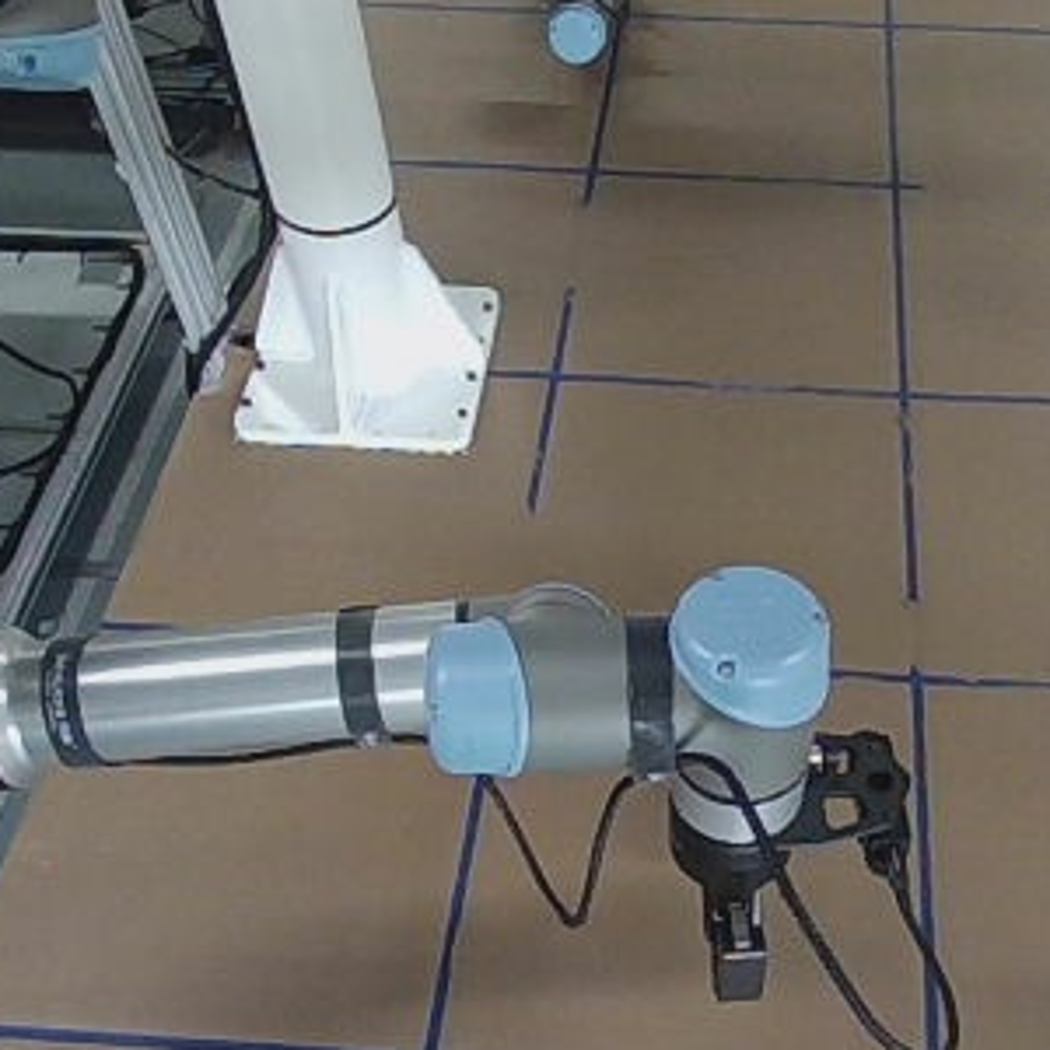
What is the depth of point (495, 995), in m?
1.054
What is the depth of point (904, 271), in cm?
159.9
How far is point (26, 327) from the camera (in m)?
2.622
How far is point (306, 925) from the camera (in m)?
1.090
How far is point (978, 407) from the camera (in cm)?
145.4
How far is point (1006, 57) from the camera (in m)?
1.879
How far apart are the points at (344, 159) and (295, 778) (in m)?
0.581
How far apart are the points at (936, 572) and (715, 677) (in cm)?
77.4
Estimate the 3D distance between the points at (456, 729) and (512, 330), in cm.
102.8
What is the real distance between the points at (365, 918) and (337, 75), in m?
0.746
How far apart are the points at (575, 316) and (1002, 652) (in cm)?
66.5
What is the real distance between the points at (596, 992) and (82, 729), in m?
0.482
